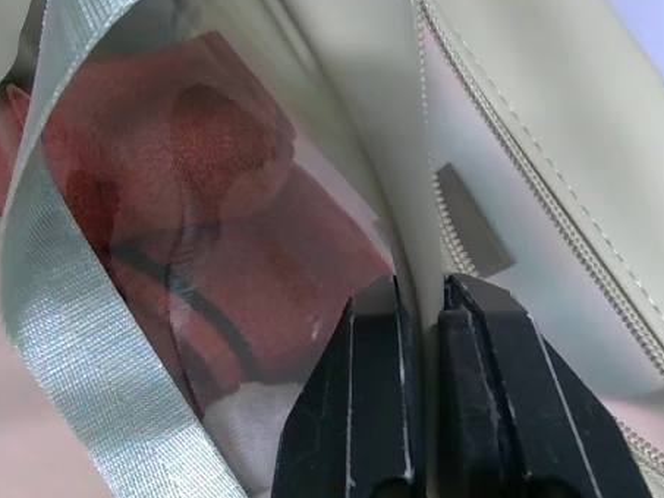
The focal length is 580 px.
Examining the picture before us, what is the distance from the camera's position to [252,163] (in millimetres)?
139

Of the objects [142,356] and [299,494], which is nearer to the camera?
[299,494]

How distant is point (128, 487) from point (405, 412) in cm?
8.0

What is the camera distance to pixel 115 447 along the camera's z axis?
120 millimetres

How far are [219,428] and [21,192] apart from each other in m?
0.068

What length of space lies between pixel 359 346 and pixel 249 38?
0.154 feet

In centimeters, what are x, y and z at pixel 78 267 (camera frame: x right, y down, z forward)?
(-5.3, 0.4, 12.4)

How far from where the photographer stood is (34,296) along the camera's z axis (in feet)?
0.398

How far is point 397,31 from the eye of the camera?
0.245 ft

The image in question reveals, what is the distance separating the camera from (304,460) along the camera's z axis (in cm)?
6.2

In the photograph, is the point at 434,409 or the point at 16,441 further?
the point at 16,441

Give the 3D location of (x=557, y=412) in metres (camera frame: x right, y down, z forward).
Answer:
(0.025, 0.018, 0.063)

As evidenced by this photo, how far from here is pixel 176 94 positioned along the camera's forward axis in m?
0.138

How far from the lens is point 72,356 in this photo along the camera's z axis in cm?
12.2

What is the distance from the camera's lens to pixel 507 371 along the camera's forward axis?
0.066 m

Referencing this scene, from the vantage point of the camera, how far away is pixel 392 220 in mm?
79

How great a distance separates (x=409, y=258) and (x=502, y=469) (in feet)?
0.095

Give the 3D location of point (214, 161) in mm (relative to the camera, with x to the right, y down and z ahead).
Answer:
(-28, -21, 139)

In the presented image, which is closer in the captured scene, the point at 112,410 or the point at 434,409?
the point at 434,409

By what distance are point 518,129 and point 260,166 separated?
0.061m
